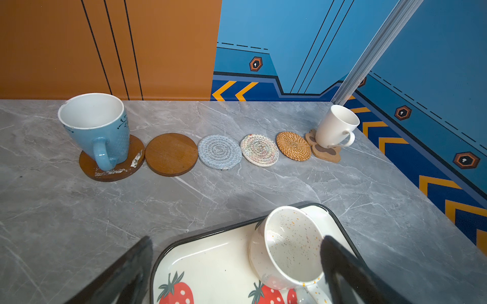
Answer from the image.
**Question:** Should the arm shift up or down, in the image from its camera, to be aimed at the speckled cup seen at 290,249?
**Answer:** down

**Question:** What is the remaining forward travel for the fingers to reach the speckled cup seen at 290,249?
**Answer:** 13.1 centimeters

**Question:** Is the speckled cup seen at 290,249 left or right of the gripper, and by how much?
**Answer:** right 9.5 centimeters

